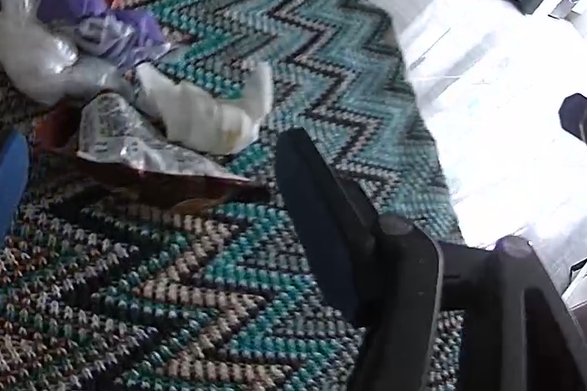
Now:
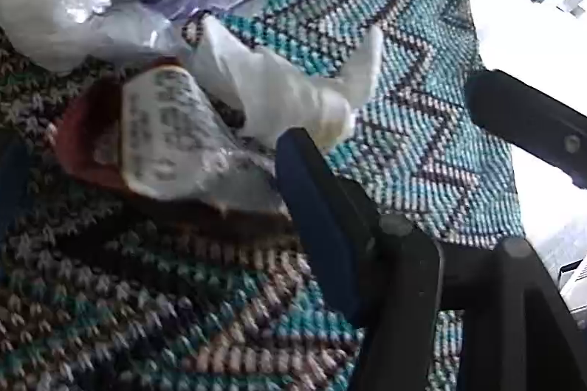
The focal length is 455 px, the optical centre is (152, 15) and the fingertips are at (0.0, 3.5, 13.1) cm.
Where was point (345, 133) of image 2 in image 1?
[246, 137]
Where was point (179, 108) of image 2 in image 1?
[110, 115]
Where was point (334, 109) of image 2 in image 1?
[232, 120]
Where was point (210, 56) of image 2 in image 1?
[141, 88]
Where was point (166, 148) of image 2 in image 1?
[101, 136]
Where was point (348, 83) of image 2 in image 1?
[246, 102]
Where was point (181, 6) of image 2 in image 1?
[123, 58]
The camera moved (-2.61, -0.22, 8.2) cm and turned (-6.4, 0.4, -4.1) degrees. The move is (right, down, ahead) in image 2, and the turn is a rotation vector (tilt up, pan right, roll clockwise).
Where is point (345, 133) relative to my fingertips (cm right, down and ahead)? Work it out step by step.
Same point in image 1: (246, 137)
Lens distortion: too large to triangulate
Depth ≈ 14.6 cm
Right of the camera ≈ 6.8 cm
Down from the camera ≈ 4.2 cm
Offset = (right, down, depth) − fingertips = (6.8, 4.2, 14.6) − (0.0, 3.5, 13.1) = (6.8, 0.7, 1.5) cm
Would the fingertips close on that exact spot? no
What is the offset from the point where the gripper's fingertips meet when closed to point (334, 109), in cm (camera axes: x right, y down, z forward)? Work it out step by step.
Same point in image 1: (232, 120)
Lens distortion: too large to triangulate
Depth ≈ 14.4 cm
Right of the camera ≈ 6.2 cm
Down from the camera ≈ 3.2 cm
Offset = (right, down, depth) − fingertips = (6.2, 3.2, 14.4) − (0.0, 3.5, 13.1) = (6.2, -0.3, 1.3) cm
Would the fingertips close on that exact spot? no
